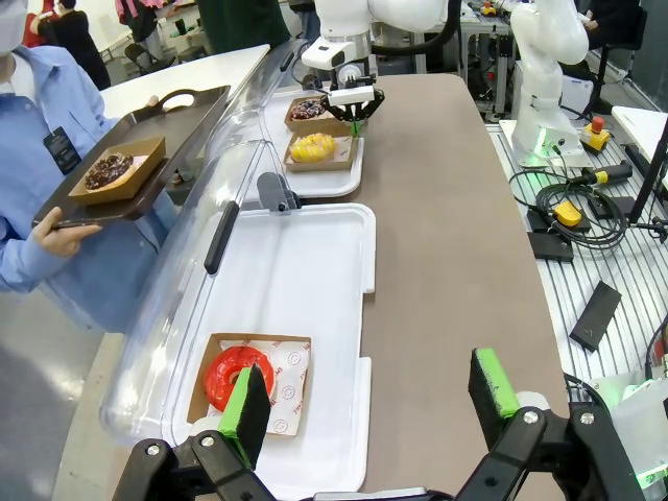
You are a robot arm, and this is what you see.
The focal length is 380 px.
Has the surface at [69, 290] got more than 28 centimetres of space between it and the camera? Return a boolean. True
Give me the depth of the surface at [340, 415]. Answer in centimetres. Approximately 42 centimetres.
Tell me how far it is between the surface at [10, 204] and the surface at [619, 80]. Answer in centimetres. Approximately 365 centimetres.
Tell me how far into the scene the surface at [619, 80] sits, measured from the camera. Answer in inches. Approximately 86 inches.
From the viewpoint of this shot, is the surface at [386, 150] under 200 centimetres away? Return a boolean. True
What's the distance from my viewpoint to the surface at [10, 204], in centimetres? Approximately 45 centimetres.
